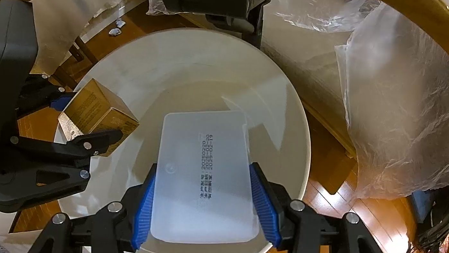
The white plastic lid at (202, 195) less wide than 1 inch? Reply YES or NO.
NO

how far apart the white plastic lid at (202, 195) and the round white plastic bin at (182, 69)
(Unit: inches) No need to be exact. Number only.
7

